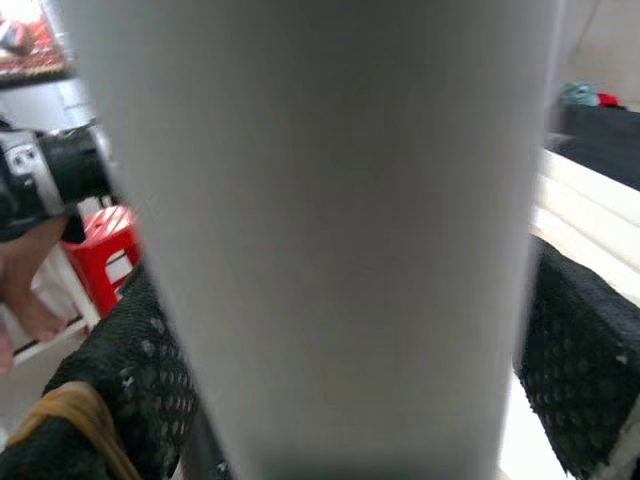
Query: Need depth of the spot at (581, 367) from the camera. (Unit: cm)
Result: Close to 6.1 cm.
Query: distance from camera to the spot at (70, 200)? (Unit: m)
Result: That's 0.280 m.
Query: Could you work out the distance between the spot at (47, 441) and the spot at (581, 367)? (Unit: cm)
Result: Best guess: 7.6 cm.
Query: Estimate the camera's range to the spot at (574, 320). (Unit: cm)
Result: Approximately 6.3 cm.
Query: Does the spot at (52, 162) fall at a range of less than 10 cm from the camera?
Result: No
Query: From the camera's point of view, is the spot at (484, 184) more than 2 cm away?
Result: Yes
